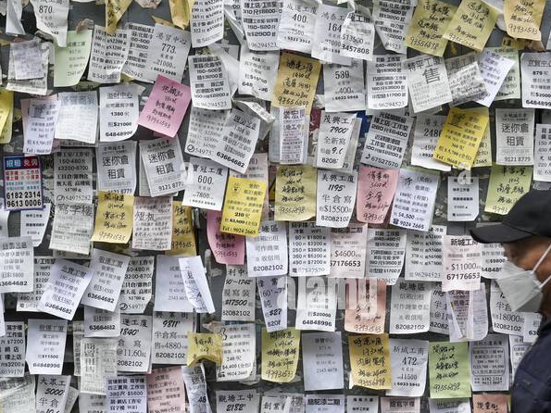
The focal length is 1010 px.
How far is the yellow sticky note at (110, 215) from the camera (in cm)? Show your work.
Edge pixels: (117, 193), (111, 244)
Physical span ≈ 21.6 cm
Span in the image = √((117 − 111)² + (244 − 193)²) = 51 px
Depth = focal length × physical span ÷ span in the image = 1010 × 21.6 ÷ 51 = 427.8 cm
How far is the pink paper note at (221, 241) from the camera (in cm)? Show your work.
Edge pixels: (220, 212), (220, 264)
Physical span ≈ 21.6 cm
Span in the image = 264 − 212 = 52 px
Depth = focal length × physical span ÷ span in the image = 1010 × 21.6 ÷ 52 = 419.5 cm
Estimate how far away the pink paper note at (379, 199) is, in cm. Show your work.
Edge pixels: (377, 167), (377, 225)
Physical span ≈ 24.2 cm
Span in the image = 225 − 167 = 58 px
Depth = focal length × physical span ÷ span in the image = 1010 × 24.2 ÷ 58 = 421.4 cm
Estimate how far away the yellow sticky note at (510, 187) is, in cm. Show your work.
Edge pixels: (503, 166), (503, 215)
Physical span ≈ 20.6 cm
Span in the image = 215 − 166 = 49 px
Depth = focal length × physical span ÷ span in the image = 1010 × 20.6 ÷ 49 = 424.6 cm
